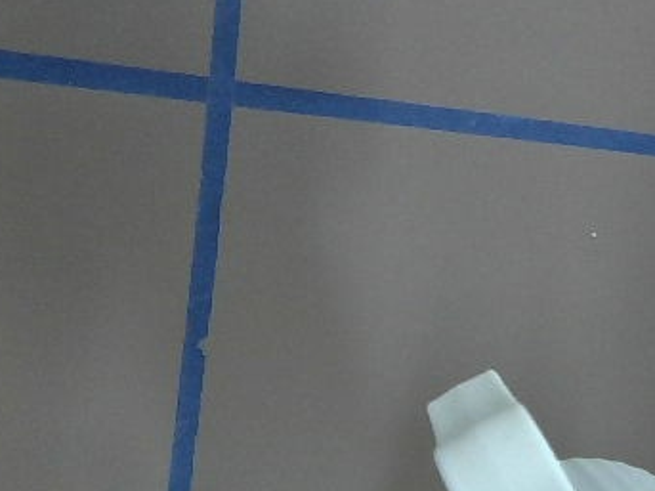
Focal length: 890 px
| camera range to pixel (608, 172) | 40.4 cm |
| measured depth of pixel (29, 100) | 33.1 cm |
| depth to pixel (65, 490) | 36.7 cm |
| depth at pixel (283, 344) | 37.9 cm |
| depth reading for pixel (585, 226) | 40.7 cm |
